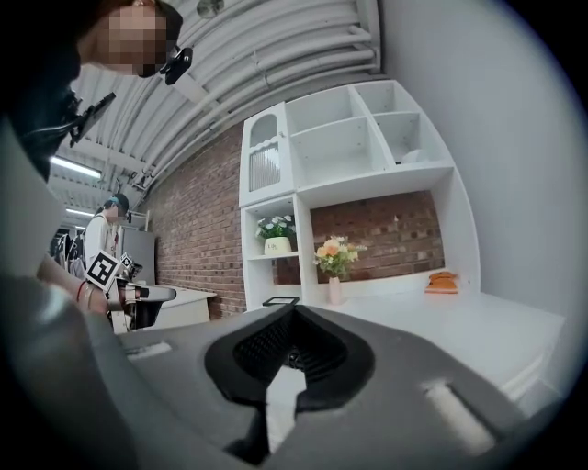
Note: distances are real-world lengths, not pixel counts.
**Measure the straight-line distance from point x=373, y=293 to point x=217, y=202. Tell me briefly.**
Straight line: 56.0 inches.

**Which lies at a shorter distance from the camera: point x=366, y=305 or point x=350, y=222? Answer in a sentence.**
I'd say point x=366, y=305.

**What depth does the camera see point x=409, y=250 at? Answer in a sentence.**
It's roughly 25.6 inches from the lens.

